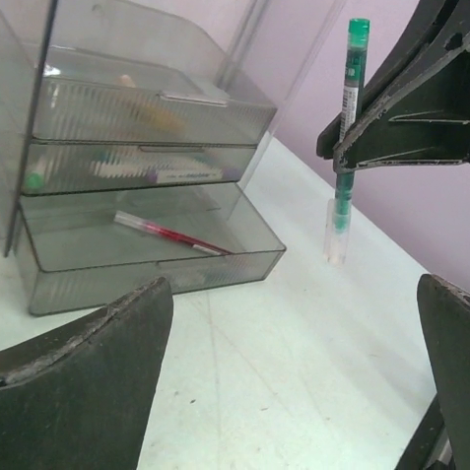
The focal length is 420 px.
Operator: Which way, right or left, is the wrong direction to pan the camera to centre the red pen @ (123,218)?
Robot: right
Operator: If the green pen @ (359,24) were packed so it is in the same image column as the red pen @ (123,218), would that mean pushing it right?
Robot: no
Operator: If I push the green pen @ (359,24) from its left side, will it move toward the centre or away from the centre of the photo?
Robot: away from the centre
